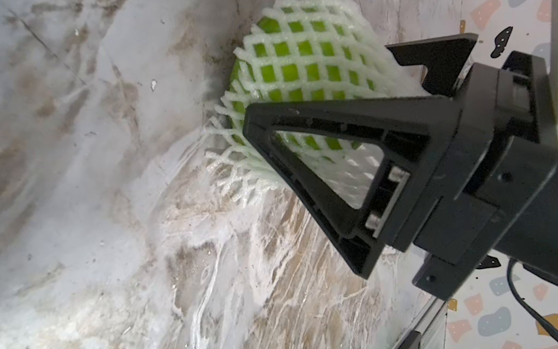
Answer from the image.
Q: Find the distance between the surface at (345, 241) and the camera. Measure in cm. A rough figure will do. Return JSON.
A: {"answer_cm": 16}
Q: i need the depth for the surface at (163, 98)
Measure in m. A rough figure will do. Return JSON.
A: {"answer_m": 0.16}
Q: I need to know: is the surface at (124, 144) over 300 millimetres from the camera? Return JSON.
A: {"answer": false}
